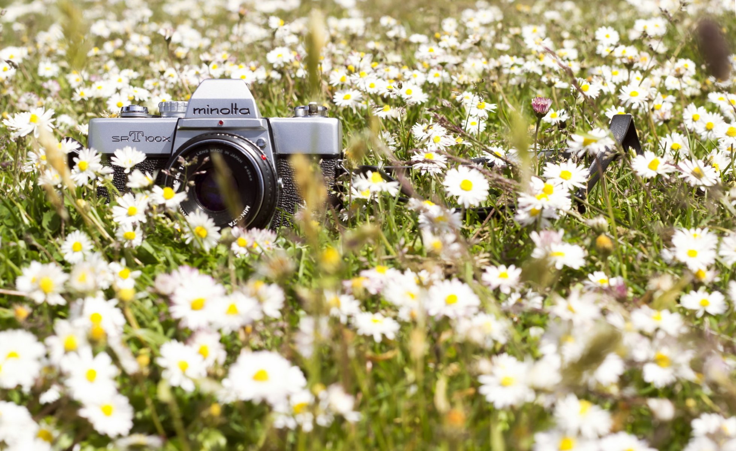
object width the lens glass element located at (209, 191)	1 inch.
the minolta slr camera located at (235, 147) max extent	5 inches.
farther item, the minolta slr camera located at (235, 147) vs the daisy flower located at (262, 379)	The minolta slr camera.
